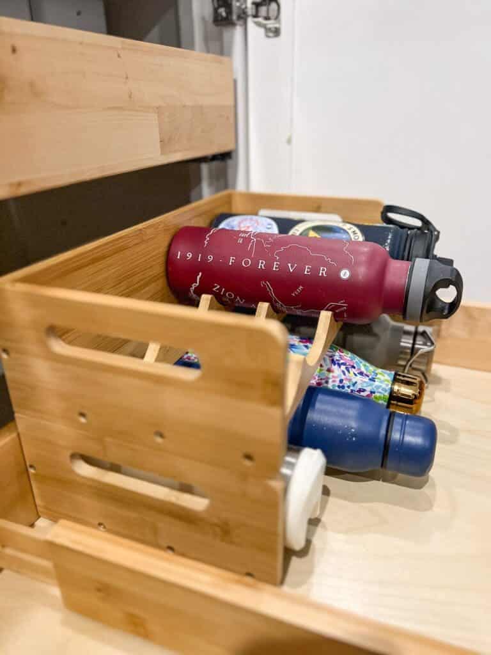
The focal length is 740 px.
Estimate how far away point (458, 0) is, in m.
0.758
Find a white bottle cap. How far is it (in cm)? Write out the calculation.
Location: (303, 496)
Edge pixels: (291, 549), (312, 449)
Size in pixels = sqrt((312 - 291)**2 + (549 - 449)**2) = 102 px
Real size ~ 6.8 cm
Distance = focal length * real size / size in pixels = 740 * 6.8 / 102 = 49.3 cm
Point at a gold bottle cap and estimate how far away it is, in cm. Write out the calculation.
Location: (406, 393)
Edge pixels: (405, 413), (408, 373)
Size in pixels = sqrt((408 - 405)**2 + (413 - 373)**2) = 40 px
Real size ~ 3.4 cm
Distance = focal length * real size / size in pixels = 740 * 3.4 / 40 = 62.9 cm
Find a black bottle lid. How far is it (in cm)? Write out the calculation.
Location: (429, 289)
Edge pixels: (418, 321), (442, 263)
Size in pixels = sqrt((442 - 418)**2 + (321 - 263)**2) = 63 px
Real size ~ 5.0 cm
Distance = focal length * real size / size in pixels = 740 * 5.0 / 63 = 58.7 cm
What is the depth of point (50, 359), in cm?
49.4
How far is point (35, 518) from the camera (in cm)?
56.5
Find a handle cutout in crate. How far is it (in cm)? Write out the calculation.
Location: (139, 481)
Edge pixels: (70, 460), (209, 503)
Size in pixels = sqrt((209 - 70)**2 + (503 - 460)**2) = 145 px
Real size ~ 10.2 cm
Distance = focal length * real size / size in pixels = 740 * 10.2 / 145 = 52.1 cm
